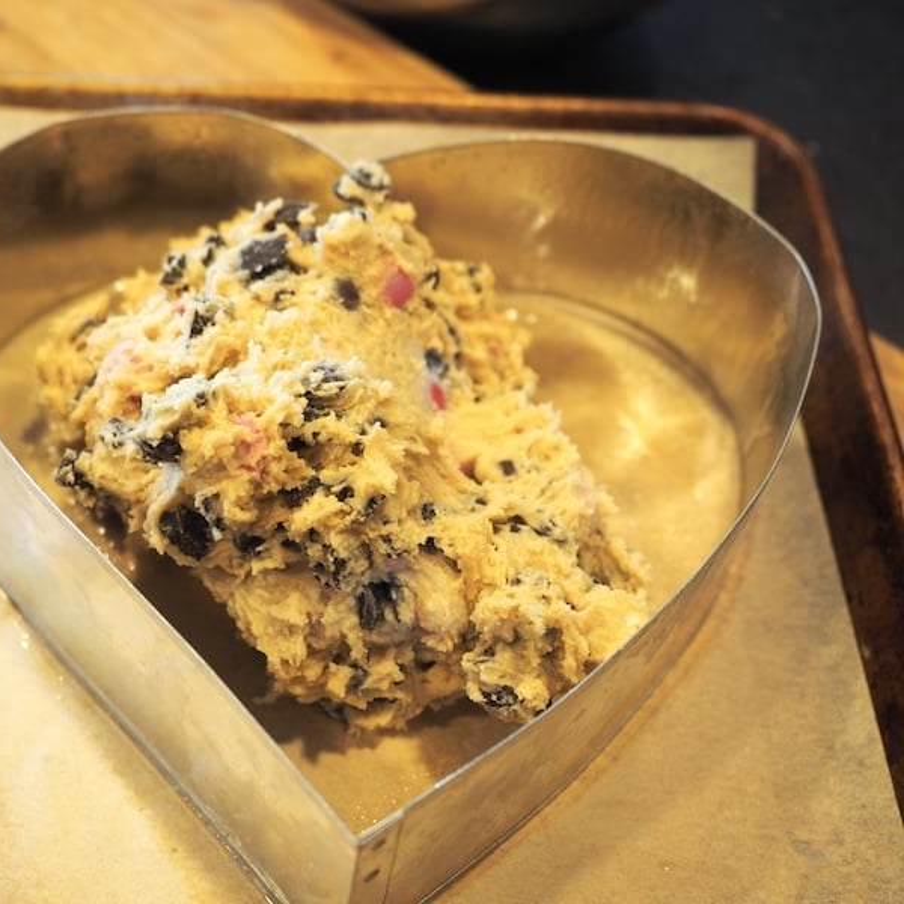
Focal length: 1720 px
In this image, is the cookie dough @ (x=345, y=461) narrower than 20 centimeters? (yes/no)
yes
